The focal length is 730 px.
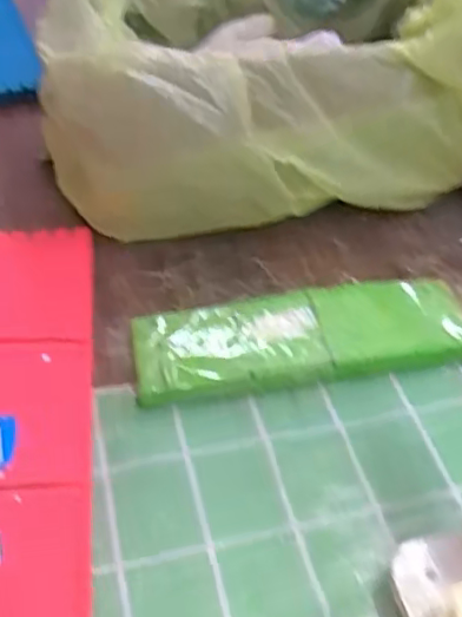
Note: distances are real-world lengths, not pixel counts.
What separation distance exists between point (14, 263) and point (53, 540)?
0.169 m

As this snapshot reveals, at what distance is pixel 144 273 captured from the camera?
0.422 m

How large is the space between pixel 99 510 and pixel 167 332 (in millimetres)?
99

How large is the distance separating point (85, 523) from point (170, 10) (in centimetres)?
34.5

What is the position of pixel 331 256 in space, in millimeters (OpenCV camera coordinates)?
(61, -31, 441)

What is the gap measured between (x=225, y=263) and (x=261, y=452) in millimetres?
144

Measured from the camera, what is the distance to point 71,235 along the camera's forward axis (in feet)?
1.376

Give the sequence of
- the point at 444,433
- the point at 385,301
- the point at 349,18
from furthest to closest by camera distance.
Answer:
the point at 349,18 > the point at 385,301 > the point at 444,433

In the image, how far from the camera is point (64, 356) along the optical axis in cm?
36.7

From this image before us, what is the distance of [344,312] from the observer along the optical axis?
15.32 inches

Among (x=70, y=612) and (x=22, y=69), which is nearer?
(x=70, y=612)

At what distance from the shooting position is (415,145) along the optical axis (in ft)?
1.377

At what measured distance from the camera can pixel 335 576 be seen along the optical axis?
29.6cm

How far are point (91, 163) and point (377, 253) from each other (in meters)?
0.185

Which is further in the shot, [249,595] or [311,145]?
[311,145]

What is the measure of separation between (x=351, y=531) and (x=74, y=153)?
0.281 m

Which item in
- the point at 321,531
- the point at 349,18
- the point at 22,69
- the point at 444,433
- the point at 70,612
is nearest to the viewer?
the point at 70,612

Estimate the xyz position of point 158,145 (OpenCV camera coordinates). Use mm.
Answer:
(-41, -91, 413)

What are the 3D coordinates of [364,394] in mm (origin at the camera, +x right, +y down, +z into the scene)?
(66, 43, 358)

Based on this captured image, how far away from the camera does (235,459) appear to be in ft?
1.093

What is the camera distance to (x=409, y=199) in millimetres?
457

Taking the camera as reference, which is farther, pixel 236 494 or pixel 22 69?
pixel 22 69

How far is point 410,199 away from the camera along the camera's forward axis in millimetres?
457
